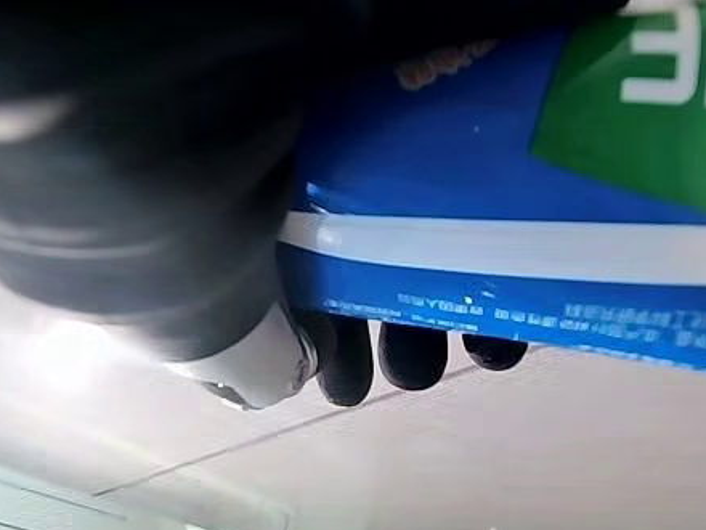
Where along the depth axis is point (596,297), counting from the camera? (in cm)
around 7.2 cm
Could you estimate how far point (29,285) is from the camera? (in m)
around 0.077 m
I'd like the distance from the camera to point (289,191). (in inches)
around 3.6 in
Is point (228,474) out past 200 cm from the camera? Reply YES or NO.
NO
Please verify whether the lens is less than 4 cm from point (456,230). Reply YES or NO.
NO
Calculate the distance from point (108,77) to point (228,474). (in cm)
around 104.4 cm
